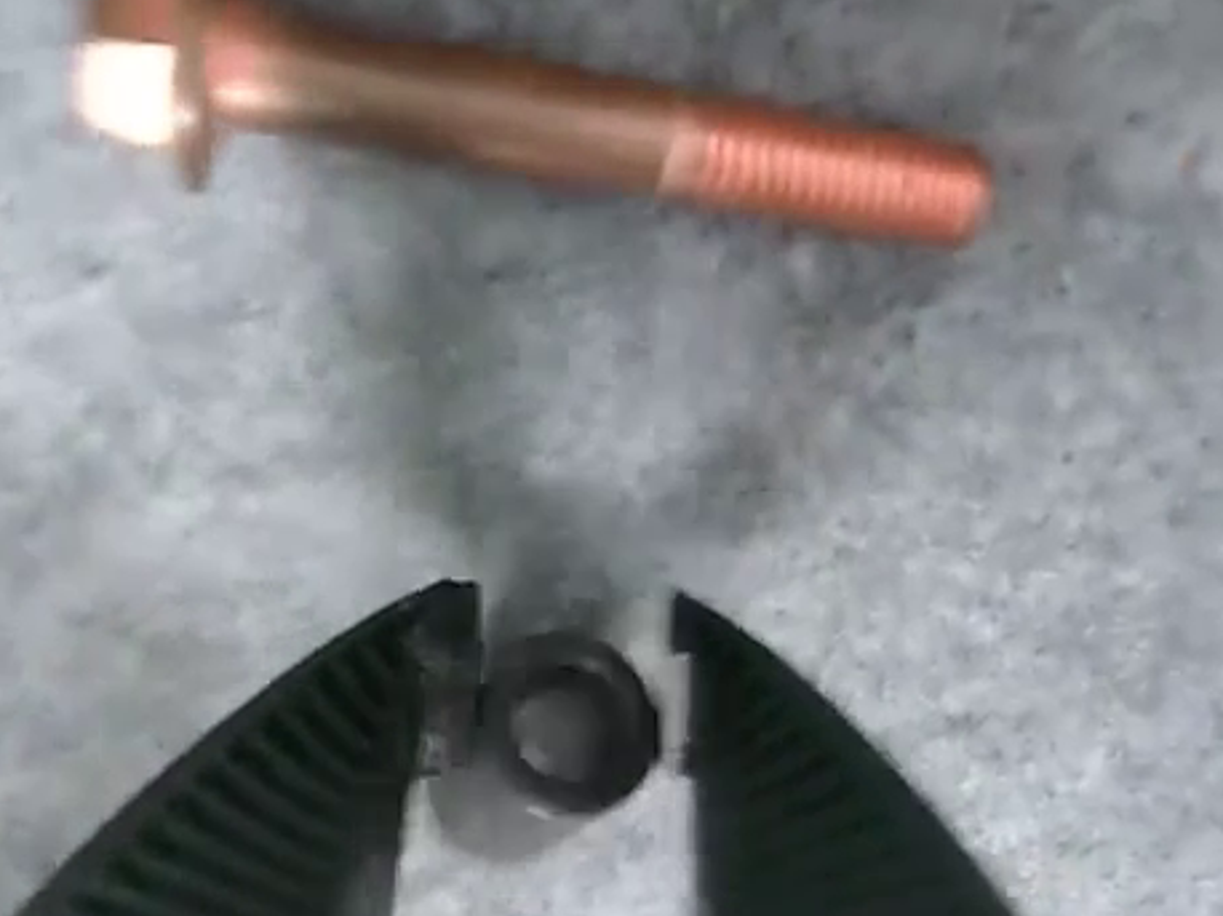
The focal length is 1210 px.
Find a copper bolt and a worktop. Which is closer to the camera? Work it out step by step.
Copper bolt: pixel (516, 102), depth ~ 9.6 cm
Worktop: pixel (1210, 588), depth ~ 13.7 cm
Compare the depths: 9.6 < 13.7
Closer to the camera: copper bolt
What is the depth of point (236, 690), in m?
0.137
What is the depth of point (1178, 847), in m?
0.160
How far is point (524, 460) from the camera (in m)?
0.123
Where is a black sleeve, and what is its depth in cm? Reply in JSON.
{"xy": [572, 725], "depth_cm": 11.3}
